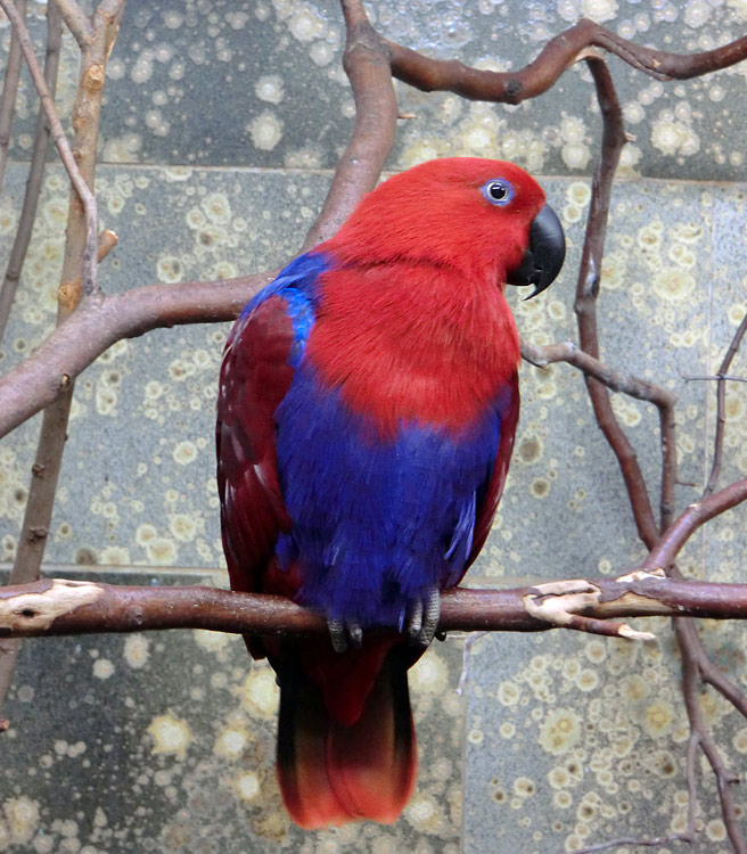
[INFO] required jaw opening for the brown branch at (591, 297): 1.4 cm.
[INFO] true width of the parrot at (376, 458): 13.5 cm.
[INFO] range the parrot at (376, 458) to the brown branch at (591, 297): 35.4 cm.
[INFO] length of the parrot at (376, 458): 31.3 cm.
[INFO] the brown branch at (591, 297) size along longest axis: 31.8 cm.
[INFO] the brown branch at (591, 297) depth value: 98.0 cm.
